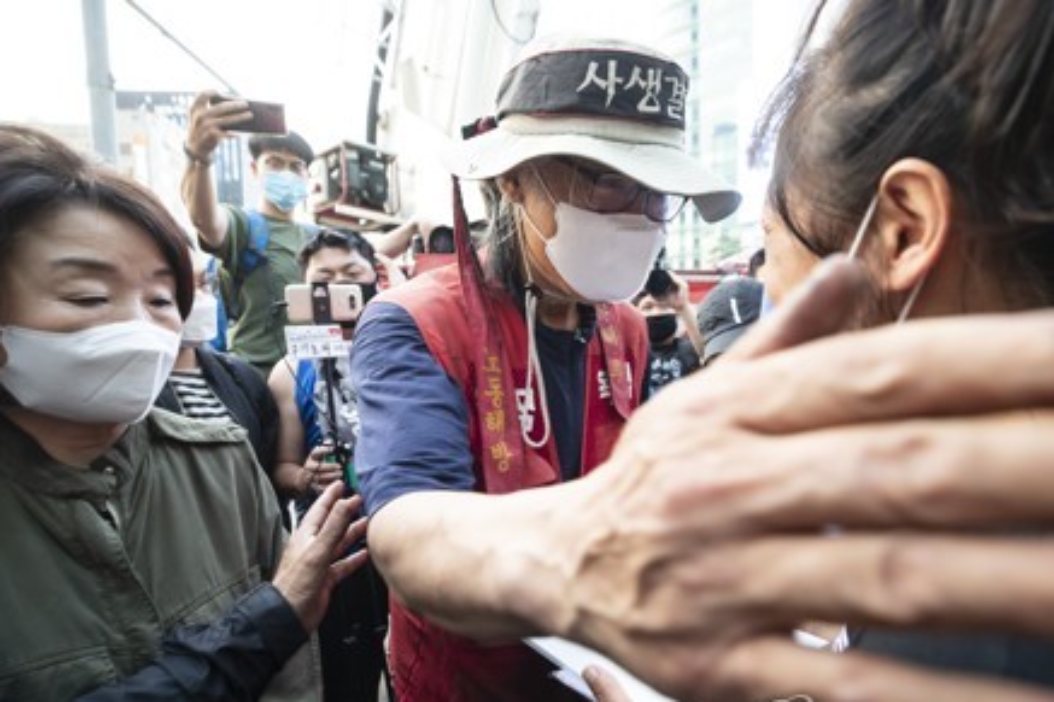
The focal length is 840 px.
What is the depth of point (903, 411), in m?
0.388
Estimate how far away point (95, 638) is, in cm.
82.4
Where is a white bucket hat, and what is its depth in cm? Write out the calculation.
Pixel: (596, 119)
Edges: (498, 100), (736, 191)
Size in the image = √((736 − 498)² + (191 − 100)²) = 255 px
Real size ≈ 28.3 cm
Depth = focal length × real size ÷ size in the image = 840 × 28.3 ÷ 255 = 93.2 cm
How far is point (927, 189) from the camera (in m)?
0.537
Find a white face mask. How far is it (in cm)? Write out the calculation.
Pixel: (604, 252)
Edges: (527, 220), (654, 259)
Size in the image = √((654 − 527)² + (259 − 220)²) = 133 px
Real size ≈ 15.6 cm
Depth = focal length × real size ÷ size in the image = 840 × 15.6 ÷ 133 = 98.5 cm
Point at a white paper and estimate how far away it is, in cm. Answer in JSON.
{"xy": [630, 683], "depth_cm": 89.1}
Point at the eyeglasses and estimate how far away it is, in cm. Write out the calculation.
Pixel: (621, 194)
Edges: (555, 158), (678, 211)
Size in the image = √((678 − 555)² + (211 − 158)²) = 134 px
Real size ≈ 15.6 cm
Depth = focal length × real size ÷ size in the image = 840 × 15.6 ÷ 134 = 97.8 cm
